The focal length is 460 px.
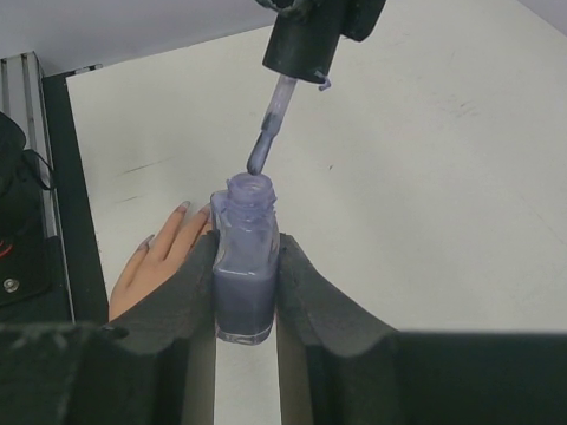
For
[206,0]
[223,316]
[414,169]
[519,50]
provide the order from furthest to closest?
[206,0], [519,50], [414,169], [223,316]

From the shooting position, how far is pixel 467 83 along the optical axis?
627 millimetres

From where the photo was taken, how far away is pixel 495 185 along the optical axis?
0.526 metres

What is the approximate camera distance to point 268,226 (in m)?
0.124

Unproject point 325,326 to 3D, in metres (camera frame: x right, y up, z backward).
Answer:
(0.007, -0.020, -0.081)

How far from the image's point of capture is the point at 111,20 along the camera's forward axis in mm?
675

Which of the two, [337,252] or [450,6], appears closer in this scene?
[337,252]

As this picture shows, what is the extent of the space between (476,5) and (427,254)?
0.483m

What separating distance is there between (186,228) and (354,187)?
19.3 cm

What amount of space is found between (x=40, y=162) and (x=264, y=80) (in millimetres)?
304

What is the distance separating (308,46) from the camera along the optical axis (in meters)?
0.105

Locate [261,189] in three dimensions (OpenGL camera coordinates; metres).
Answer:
(-0.006, 0.006, -0.122)

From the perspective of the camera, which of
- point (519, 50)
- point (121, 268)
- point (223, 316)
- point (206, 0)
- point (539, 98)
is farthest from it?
point (206, 0)

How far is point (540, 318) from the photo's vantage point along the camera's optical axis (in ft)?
1.438

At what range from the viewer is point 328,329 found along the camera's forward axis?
0.260ft

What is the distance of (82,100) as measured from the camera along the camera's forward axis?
601 millimetres

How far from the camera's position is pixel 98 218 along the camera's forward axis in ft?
1.611

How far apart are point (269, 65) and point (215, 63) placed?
57.7 cm

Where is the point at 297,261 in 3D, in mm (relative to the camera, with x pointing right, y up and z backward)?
(3, -12, -120)

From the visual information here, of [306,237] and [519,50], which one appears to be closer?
[306,237]

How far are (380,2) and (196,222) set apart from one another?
1.260 feet

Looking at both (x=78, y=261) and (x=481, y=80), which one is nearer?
(x=78, y=261)

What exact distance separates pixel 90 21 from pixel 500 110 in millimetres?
591
